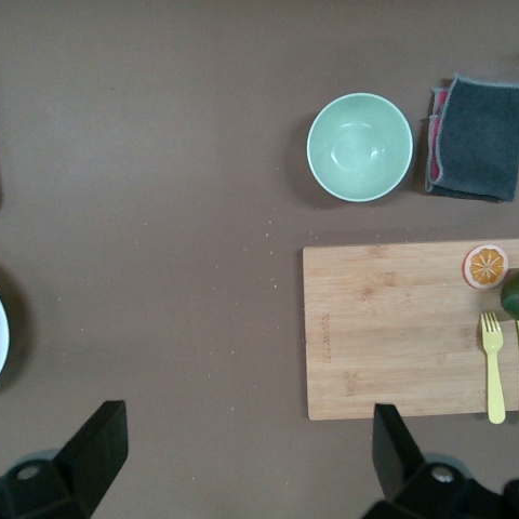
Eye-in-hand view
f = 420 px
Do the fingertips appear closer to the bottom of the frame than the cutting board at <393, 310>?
yep

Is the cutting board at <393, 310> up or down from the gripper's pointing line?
down

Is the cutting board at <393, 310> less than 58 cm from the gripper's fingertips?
yep

